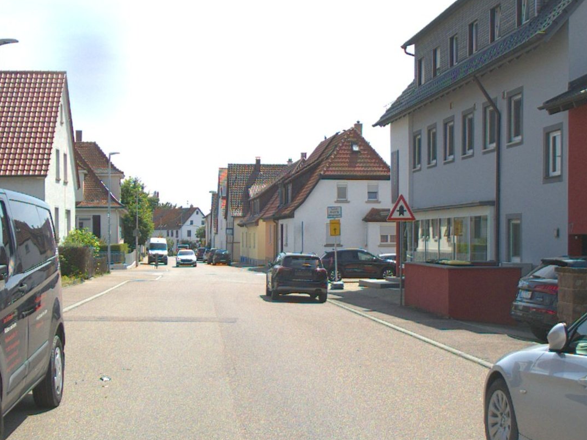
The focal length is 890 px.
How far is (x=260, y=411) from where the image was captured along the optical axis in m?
8.55

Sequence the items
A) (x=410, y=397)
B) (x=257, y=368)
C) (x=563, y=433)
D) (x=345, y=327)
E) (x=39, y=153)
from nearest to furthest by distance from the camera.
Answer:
(x=563, y=433) < (x=410, y=397) < (x=257, y=368) < (x=345, y=327) < (x=39, y=153)

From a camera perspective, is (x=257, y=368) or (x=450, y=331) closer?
(x=257, y=368)

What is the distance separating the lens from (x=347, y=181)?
6030cm

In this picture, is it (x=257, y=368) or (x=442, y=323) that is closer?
(x=257, y=368)

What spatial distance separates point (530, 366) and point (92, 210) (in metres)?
62.6

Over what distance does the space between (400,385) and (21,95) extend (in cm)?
3561

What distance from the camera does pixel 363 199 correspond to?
6042 cm

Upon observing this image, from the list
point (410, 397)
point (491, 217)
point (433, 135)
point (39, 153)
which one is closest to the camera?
point (410, 397)

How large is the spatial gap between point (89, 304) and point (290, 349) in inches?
465

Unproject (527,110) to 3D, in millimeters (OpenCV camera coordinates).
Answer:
(6202, -2758, 24011)

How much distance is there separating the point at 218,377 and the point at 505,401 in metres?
4.79

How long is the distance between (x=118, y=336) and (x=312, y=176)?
158 feet

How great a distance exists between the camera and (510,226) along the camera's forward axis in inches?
995

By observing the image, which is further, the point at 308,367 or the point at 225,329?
the point at 225,329

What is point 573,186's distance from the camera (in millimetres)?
21352

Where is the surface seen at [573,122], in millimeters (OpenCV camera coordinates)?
(6596, -2174, 21370)

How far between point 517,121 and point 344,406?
1768cm

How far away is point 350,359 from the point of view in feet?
43.0

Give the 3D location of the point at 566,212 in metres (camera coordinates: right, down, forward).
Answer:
(6.55, -0.17, 21.72)

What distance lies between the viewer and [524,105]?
2421cm

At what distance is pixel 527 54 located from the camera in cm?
2275

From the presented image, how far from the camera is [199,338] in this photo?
1556 centimetres
